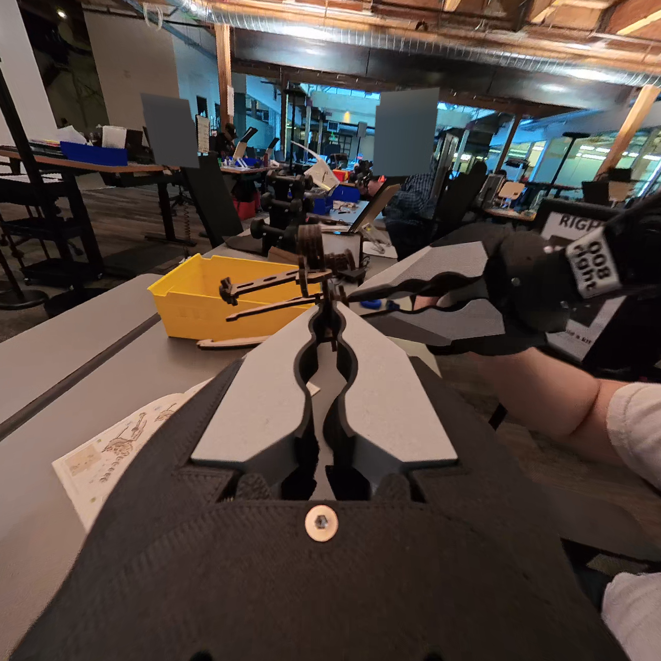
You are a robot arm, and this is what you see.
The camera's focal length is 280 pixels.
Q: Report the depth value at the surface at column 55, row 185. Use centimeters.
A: 173 cm
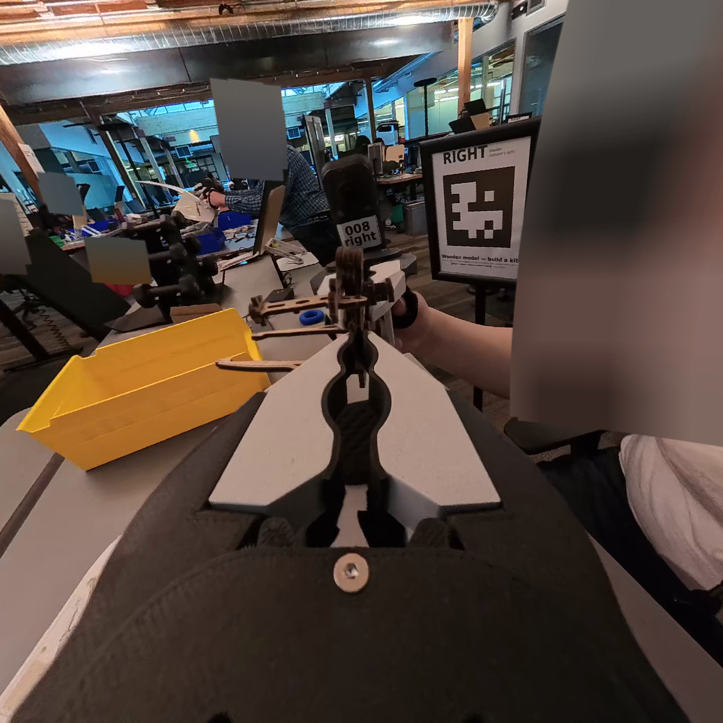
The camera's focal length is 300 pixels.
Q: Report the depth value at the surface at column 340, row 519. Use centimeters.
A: 32 cm
